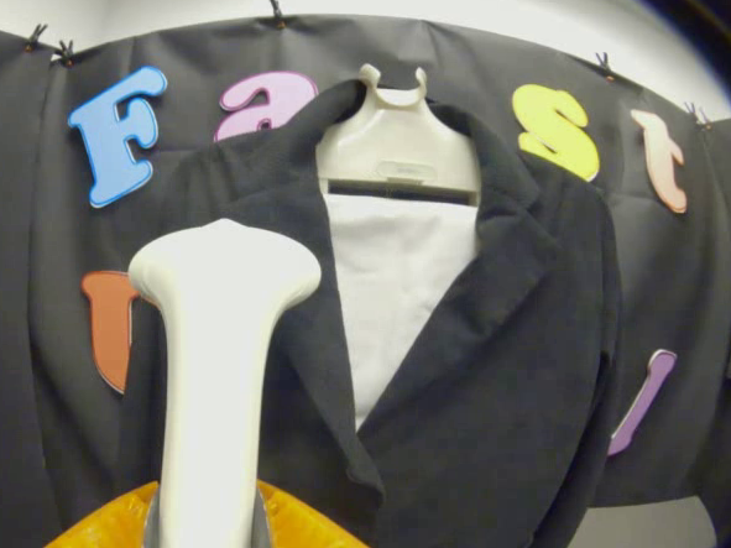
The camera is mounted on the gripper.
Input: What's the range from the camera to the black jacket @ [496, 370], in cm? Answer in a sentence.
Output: The depth is 27 cm.
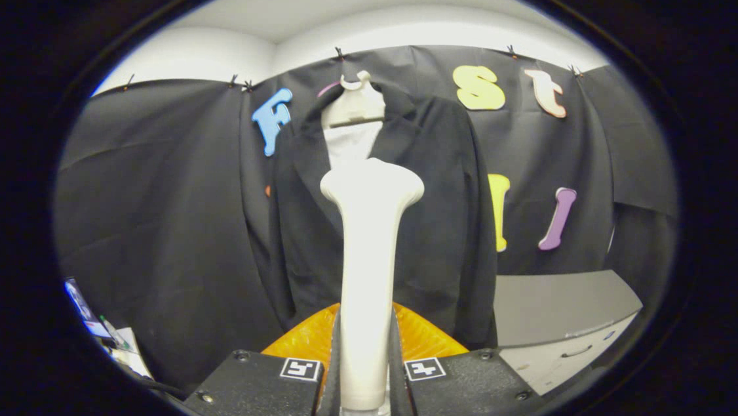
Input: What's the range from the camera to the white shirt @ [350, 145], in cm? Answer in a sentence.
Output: The depth is 37 cm.
